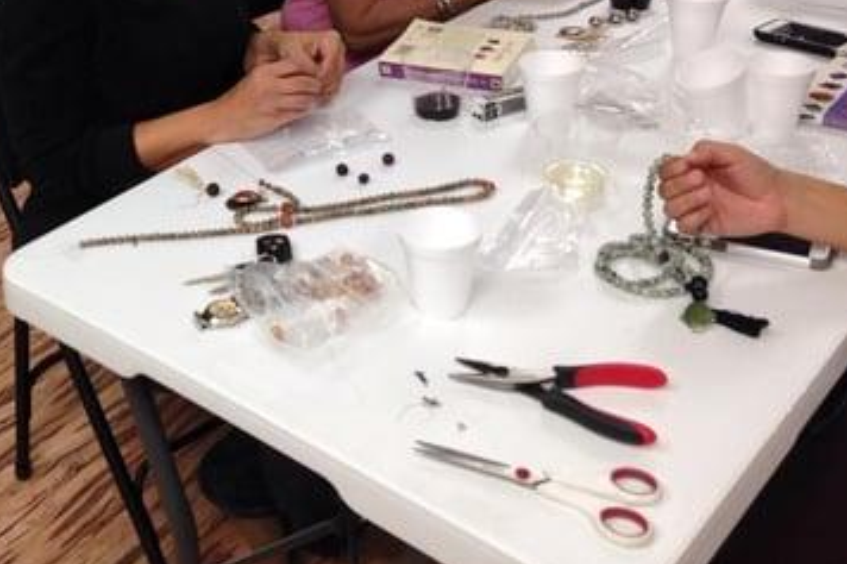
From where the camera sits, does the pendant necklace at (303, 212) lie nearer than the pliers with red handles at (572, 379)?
no
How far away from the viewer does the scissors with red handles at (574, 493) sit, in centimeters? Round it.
108 centimeters
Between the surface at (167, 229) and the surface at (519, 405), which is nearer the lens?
the surface at (519, 405)
